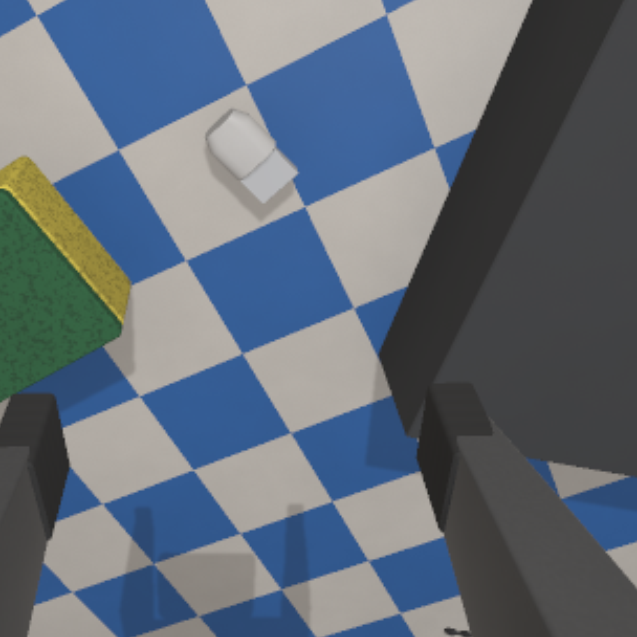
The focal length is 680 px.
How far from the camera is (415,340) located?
298 millimetres

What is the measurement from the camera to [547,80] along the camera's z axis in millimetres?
235

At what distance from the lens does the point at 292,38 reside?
250mm

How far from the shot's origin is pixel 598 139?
0.227 metres

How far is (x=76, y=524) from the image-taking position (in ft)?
1.241

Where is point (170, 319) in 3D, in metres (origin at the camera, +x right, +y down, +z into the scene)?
(-0.069, 0.001, 0.311)

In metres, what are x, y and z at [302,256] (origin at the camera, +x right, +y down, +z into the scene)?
(-0.007, -0.027, 0.302)

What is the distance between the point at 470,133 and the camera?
281 millimetres

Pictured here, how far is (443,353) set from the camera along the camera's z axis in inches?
10.70

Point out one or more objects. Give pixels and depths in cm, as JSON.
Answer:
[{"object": "plug", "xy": [250, 154], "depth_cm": 25.9}]

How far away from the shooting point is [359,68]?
0.852 feet
